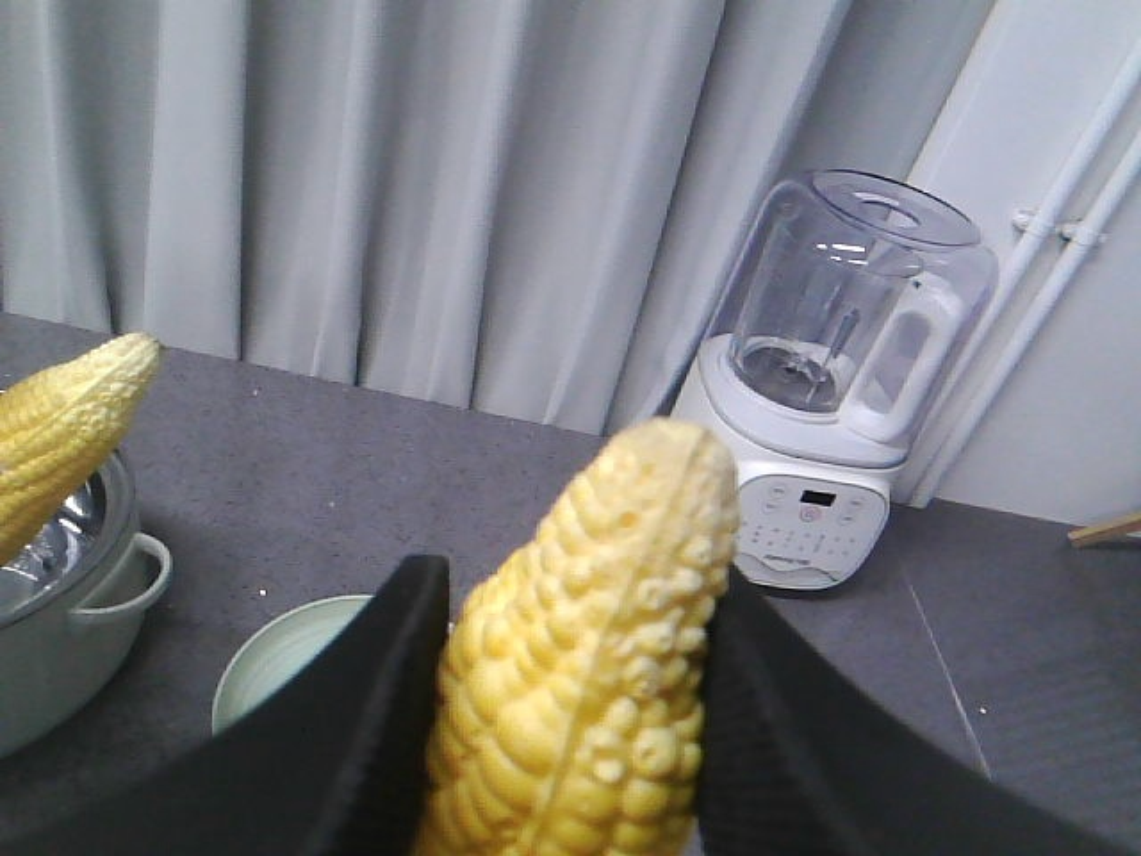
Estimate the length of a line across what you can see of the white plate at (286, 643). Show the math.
Real span: about 12.4 cm
Opposite edges: (213, 705), (344, 596)
Apparent span = sqrt((344 - 213)^2 + (705 - 596)^2) = 170 px
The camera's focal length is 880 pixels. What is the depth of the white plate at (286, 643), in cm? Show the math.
Depth = focal length * real span / apparent span = 880 * 12.4 / 170 = 64.2 cm
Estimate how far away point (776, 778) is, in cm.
7.5
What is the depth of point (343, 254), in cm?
87.7
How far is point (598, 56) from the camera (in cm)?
79.5
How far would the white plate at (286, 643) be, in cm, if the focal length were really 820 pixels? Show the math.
Depth = focal length * real span / apparent span = 820 * 12.4 / 170 = 59.8 cm
